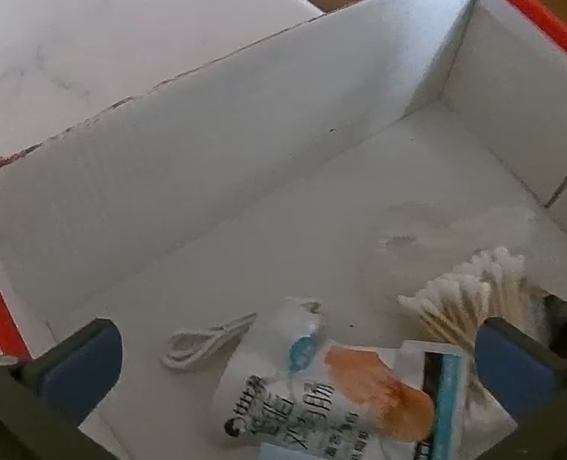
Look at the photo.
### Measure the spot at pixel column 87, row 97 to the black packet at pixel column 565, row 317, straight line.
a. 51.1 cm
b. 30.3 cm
b

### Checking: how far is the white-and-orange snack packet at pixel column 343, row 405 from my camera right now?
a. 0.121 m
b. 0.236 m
b

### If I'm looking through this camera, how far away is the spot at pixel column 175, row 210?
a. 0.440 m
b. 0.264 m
b

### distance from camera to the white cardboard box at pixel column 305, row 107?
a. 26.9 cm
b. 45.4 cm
a

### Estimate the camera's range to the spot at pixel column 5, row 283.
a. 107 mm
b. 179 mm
b

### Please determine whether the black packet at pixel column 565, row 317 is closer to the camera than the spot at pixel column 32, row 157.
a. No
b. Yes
a

